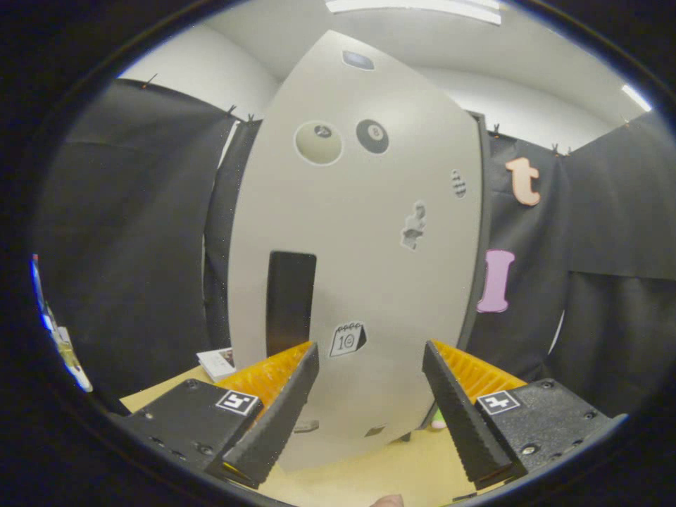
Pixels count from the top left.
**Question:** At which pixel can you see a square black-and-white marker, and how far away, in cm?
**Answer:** x=237, y=402, 7 centimetres

